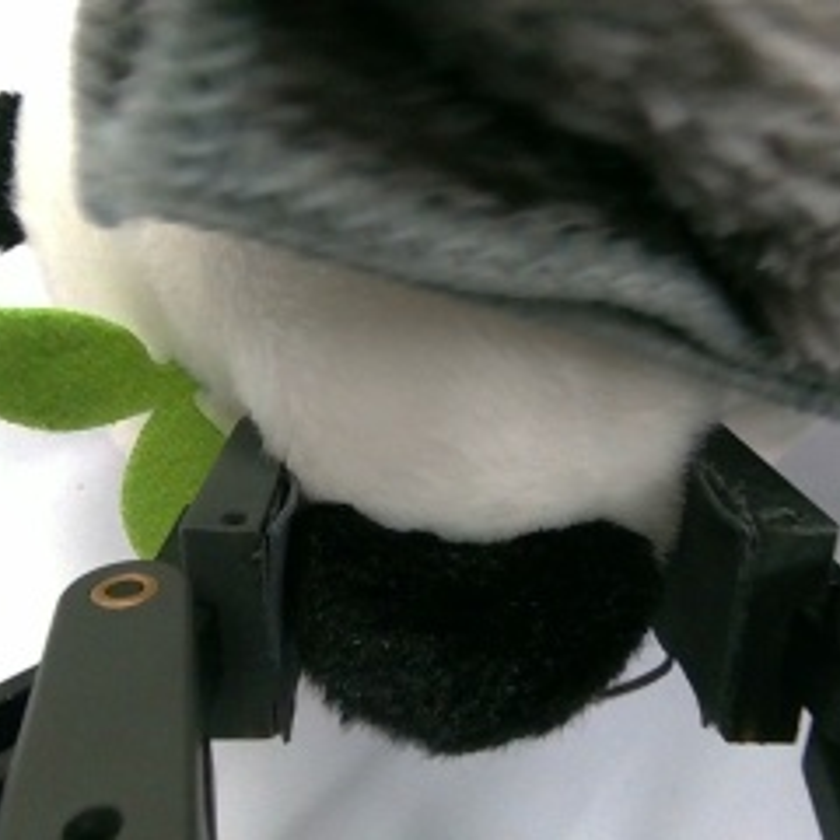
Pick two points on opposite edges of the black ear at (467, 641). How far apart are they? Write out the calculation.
Actual size ≈ 2.2 cm
Edge pixels: (460, 751), (474, 549)
Apparent size = sqrt((474 - 460)^2 + (751 - 549)^2) = 202 px
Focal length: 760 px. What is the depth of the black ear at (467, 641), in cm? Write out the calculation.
Depth = focal length * actual size / apparent size = 760 * 2.2 / 202 = 8.3 cm
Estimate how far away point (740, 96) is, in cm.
6.4
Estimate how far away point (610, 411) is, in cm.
7.9
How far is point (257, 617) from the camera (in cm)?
7.4
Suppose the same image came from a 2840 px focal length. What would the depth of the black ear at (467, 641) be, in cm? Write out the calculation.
Depth = focal length * actual size / apparent size = 2840 * 2.2 / 202 = 30.9 cm
